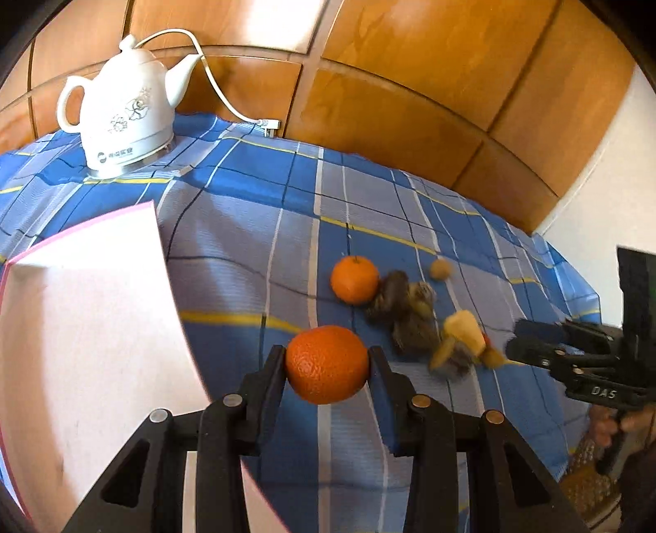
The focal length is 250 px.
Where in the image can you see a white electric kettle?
(122,110)

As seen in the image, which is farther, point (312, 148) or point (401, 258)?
point (312, 148)

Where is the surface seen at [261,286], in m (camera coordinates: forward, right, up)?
(0.189, -0.051, -0.015)

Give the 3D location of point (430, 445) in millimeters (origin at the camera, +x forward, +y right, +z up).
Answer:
(52, 28, -48)

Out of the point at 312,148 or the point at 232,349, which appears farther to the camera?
the point at 312,148

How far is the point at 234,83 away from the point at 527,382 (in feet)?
2.111

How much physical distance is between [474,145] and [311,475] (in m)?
0.604

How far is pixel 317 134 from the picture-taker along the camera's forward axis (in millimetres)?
437

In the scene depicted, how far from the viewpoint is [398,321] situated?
0.663 ft

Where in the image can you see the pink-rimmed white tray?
(87, 328)

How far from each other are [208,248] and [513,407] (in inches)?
13.81

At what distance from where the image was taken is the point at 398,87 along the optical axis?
0.361m

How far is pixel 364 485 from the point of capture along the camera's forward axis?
11.0 cm

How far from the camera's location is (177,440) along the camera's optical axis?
57mm

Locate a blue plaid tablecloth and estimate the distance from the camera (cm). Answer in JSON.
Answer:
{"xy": [254, 229], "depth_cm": 24.1}

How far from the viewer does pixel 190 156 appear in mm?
296

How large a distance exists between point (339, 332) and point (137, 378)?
13.7 centimetres

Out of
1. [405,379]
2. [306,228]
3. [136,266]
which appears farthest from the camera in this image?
[306,228]

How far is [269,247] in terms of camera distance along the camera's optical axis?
234 millimetres

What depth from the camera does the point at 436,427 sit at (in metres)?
0.059
